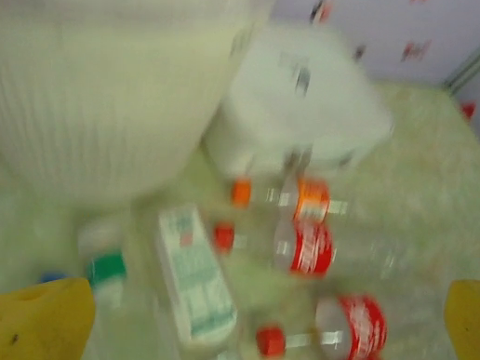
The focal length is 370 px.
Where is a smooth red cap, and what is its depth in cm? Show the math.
Pixel: (269, 337)
Opposite edges: (258, 345), (284, 339)
Apparent size = sqrt((284 - 258)^2 + (345 - 339)^2) = 27 px
Physical size: about 2.6 cm
Depth = focal length * physical size / apparent size = 370 * 2.6 / 27 = 35.6 cm
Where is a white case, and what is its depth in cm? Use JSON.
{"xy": [300, 100], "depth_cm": 47.4}
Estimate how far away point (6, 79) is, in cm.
21.7
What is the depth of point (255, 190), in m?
0.460
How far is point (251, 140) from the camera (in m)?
0.405
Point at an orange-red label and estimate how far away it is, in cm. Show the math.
Pixel: (314, 195)
Opposite edges: (297, 199), (330, 202)
Apparent size = sqrt((330 - 297)^2 + (202 - 199)^2) = 33 px
Physical size: about 4.1 cm
Depth = focal length * physical size / apparent size = 370 * 4.1 / 33 = 46.0 cm
